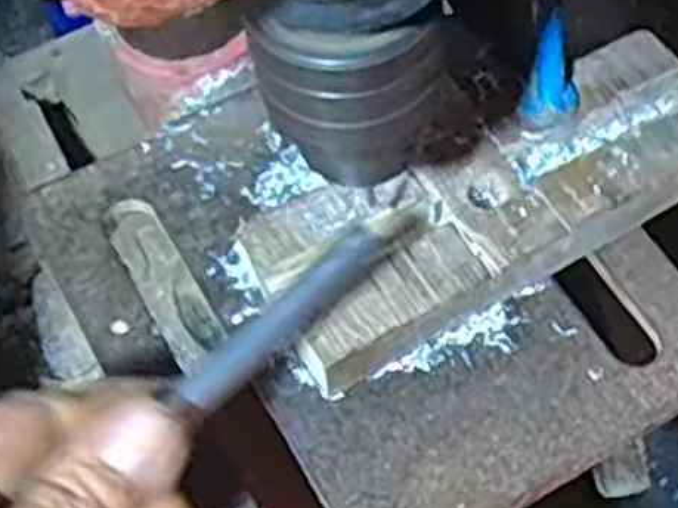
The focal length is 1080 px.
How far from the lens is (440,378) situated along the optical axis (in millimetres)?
304

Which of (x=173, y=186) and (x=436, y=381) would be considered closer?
(x=436, y=381)

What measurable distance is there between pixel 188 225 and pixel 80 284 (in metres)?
0.035

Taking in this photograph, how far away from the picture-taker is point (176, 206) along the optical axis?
1.119 feet

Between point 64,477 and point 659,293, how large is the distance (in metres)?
0.177

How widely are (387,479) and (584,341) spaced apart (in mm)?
70

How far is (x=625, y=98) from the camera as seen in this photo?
334mm

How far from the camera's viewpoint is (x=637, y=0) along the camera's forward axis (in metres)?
1.270

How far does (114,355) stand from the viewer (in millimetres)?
316

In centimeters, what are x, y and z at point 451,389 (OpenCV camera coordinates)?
(3.1, 3.8, 30.2)

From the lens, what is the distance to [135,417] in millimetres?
246

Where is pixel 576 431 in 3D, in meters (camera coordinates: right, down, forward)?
(0.066, 0.049, 0.294)

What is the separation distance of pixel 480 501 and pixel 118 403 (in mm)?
99

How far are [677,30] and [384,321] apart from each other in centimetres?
107.2

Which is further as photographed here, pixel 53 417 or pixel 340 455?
pixel 340 455

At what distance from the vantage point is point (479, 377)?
30.4cm

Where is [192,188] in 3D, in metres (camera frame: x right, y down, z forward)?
(-0.044, -0.020, 0.344)

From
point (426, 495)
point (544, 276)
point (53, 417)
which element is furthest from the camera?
point (544, 276)

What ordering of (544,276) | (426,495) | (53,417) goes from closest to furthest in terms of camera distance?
(53,417) → (426,495) → (544,276)

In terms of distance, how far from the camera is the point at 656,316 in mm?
313

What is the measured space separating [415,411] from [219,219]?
0.087 meters

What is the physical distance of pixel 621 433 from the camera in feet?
0.964
